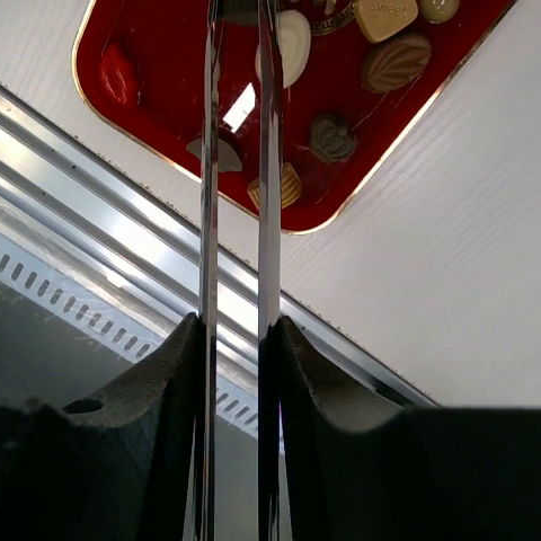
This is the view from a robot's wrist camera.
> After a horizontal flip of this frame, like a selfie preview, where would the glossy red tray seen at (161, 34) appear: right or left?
right
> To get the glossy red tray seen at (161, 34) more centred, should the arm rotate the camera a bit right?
no
